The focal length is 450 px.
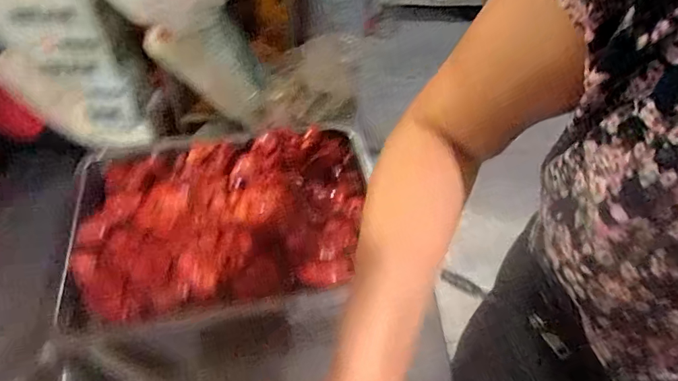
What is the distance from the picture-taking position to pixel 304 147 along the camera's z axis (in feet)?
2.032

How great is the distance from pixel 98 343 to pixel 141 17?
3.896 ft

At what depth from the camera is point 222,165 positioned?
56.9 centimetres

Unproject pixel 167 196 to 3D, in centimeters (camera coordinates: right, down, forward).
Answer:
(-19.5, 0.7, 51.1)

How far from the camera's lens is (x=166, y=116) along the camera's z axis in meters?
1.778

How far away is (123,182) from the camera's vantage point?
59.9cm

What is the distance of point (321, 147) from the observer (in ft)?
2.068

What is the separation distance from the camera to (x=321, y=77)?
4.711ft

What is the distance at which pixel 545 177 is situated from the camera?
330 millimetres

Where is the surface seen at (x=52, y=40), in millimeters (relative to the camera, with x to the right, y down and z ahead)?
(-940, -495, 1478)

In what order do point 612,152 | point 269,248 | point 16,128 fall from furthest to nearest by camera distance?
point 16,128 → point 269,248 → point 612,152

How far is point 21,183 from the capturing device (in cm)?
63.8

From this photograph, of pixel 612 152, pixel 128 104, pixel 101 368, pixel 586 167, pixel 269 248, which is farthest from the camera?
pixel 128 104

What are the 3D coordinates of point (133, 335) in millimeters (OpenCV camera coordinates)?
(-204, 145, 448)

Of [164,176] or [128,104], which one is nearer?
[164,176]

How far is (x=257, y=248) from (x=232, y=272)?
0.124ft

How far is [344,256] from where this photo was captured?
1.789 feet

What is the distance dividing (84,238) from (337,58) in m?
1.048

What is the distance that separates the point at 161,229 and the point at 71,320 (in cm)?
12.5

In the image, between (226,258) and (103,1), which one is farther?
(103,1)

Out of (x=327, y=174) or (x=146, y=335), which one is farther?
(x=327, y=174)

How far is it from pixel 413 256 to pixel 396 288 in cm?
3.0

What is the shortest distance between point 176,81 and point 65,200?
1113mm
